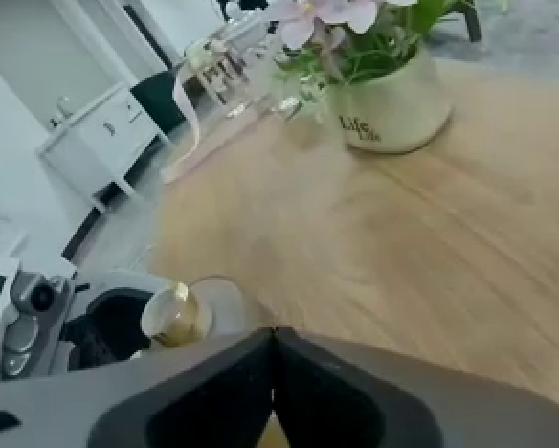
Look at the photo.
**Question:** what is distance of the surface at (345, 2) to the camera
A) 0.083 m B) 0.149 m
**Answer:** B

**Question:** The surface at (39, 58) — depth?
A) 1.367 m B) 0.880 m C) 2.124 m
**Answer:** C

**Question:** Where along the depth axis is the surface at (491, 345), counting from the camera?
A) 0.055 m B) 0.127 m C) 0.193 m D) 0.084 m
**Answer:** B

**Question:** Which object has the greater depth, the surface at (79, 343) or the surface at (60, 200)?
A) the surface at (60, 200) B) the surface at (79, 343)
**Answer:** A

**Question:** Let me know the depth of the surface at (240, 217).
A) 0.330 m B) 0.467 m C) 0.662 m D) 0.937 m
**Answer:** A

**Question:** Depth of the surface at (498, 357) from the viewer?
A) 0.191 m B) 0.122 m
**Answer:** B

